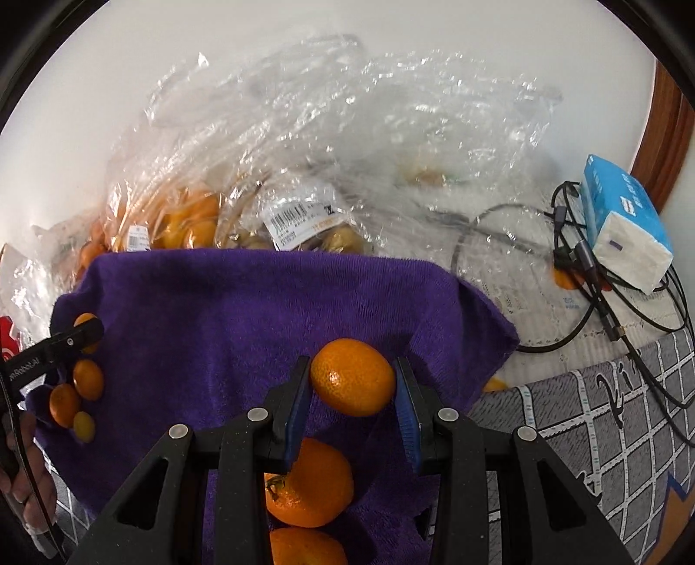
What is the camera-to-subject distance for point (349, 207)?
16.4 centimetres

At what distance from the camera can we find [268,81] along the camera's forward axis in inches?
6.46

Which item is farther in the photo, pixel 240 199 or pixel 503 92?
pixel 240 199

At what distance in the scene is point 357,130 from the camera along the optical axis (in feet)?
0.54

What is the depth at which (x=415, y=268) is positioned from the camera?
0.13m

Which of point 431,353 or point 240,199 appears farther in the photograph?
point 240,199

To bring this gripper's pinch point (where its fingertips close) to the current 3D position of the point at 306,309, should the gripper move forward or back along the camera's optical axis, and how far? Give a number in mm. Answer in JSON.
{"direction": "forward", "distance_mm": 26}

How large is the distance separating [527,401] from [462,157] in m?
0.18

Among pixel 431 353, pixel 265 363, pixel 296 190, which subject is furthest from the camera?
pixel 296 190

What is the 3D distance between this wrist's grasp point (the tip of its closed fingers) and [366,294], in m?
0.04

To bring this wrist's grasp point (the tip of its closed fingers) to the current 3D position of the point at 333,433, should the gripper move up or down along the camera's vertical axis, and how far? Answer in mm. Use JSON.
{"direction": "down", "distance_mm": 33}

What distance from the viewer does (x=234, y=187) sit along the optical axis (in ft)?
0.63

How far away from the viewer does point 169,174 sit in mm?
199

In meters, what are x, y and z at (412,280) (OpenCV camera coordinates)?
(0.030, -0.008, 0.131)

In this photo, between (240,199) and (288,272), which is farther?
(240,199)

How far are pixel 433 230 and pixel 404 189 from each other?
3.6 centimetres

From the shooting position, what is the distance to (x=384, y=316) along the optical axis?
140 mm

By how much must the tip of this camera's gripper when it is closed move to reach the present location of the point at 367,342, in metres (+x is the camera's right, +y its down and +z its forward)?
(0.007, -0.011, 0.017)

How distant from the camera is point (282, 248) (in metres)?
0.16

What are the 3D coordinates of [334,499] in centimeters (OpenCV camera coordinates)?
(-0.7, 7.9, 8.2)

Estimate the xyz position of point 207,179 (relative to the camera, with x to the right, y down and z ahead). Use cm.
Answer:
(-13.4, -10.8, 20.4)

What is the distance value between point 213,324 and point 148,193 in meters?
0.18

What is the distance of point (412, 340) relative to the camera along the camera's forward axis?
128 millimetres

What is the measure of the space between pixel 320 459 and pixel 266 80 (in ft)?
0.87

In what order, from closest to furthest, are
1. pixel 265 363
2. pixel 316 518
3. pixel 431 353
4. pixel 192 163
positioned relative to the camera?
pixel 316 518, pixel 431 353, pixel 265 363, pixel 192 163

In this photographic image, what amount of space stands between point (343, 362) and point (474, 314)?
0.08 meters

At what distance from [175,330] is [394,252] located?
162mm
